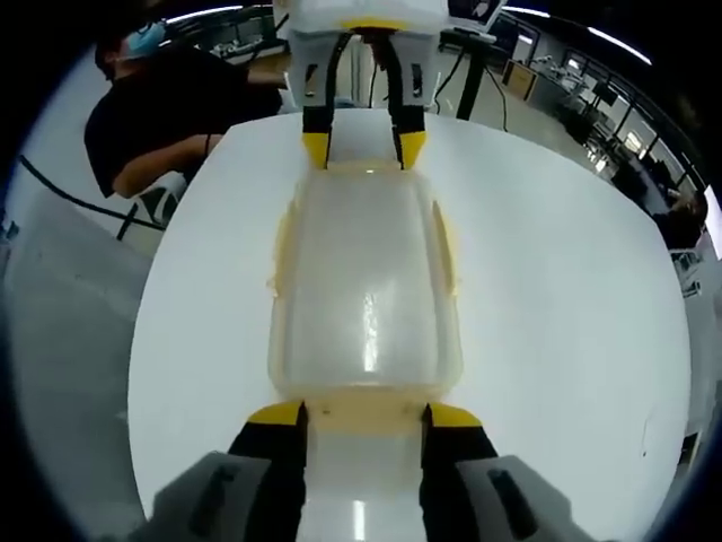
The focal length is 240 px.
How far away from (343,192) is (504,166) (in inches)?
8.07

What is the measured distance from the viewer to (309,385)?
0.12 meters

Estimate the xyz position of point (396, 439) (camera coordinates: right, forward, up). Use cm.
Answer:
(1.8, 11.0, -8.2)

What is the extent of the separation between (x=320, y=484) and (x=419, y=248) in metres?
0.16

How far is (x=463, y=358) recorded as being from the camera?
0.437 ft

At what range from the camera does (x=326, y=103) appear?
5.05 inches

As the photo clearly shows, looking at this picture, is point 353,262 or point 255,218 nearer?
point 353,262

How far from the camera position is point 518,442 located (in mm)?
110

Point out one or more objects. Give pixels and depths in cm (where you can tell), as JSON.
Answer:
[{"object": "clear plastic food container", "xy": [364, 294]}, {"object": "round white table", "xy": [553, 294], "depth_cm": 15.3}]

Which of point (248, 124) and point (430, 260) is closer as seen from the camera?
point (430, 260)

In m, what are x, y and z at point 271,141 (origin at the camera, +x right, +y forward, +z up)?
(-0.107, 0.223, 0.173)

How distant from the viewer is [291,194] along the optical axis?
185mm

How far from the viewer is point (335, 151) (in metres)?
0.21

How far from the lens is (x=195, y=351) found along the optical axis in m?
0.13

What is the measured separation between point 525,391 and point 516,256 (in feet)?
0.35

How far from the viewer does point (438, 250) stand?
0.15 meters

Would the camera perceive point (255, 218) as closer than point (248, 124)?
Yes

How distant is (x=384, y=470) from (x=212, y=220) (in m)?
0.23
